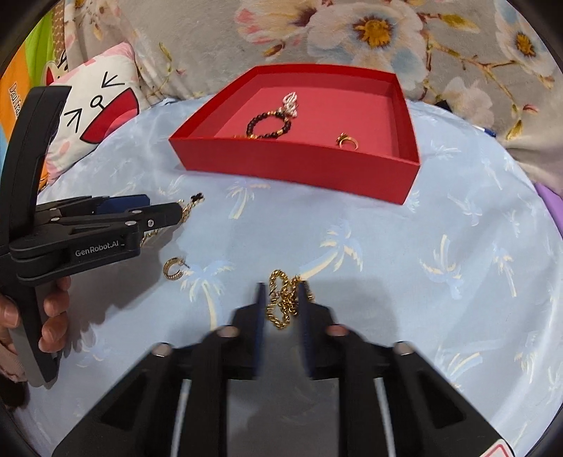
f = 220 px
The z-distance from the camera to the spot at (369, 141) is 21.9 centimetres.
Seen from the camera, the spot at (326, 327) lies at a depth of 8.4 centimetres.
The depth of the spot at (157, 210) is 14.0 centimetres.
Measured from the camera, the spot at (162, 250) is 15.9 centimetres away.
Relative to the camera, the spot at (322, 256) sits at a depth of 14.7 centimetres.
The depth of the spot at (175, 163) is 24.6 centimetres.
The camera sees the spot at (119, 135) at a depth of 37.4 centimetres.
